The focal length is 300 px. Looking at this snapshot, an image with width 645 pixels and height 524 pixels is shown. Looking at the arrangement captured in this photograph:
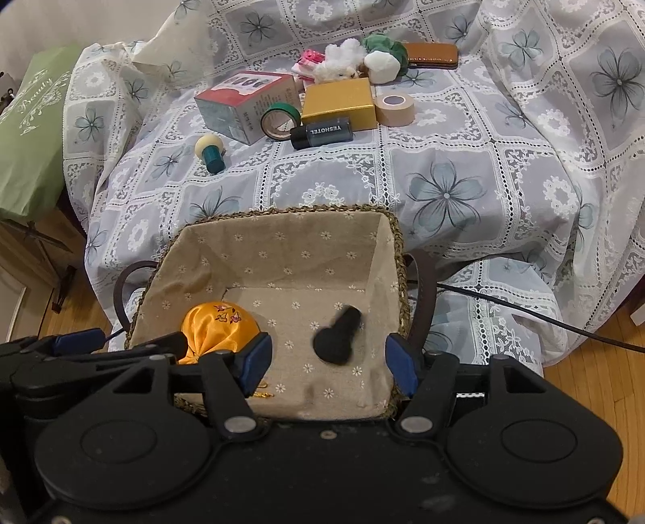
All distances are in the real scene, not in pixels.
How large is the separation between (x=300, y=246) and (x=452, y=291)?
0.156 metres

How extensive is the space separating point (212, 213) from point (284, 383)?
19.3 centimetres

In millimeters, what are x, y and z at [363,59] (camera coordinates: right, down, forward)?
(50, -306, 373)

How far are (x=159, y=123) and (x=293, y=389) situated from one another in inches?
22.17

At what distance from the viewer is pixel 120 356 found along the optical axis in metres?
0.117

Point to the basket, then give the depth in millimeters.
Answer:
[283, 238], 298 millimeters

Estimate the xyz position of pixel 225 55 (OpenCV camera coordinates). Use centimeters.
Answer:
(-22.0, -44.1, 49.7)

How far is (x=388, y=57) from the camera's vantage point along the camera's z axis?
1.166 feet

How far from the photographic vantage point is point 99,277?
352 mm

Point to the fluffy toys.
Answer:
(342, 60)

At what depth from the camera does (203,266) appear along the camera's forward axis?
1.055 feet

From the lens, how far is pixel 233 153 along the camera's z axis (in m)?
0.365

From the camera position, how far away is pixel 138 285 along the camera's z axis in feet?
1.241

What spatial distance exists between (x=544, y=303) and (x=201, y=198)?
15.14 inches

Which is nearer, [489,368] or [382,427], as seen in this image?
[382,427]

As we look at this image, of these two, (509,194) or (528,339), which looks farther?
(509,194)

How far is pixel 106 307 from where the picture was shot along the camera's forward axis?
0.403 meters

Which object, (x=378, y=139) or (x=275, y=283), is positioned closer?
(x=378, y=139)

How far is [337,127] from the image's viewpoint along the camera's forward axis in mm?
305
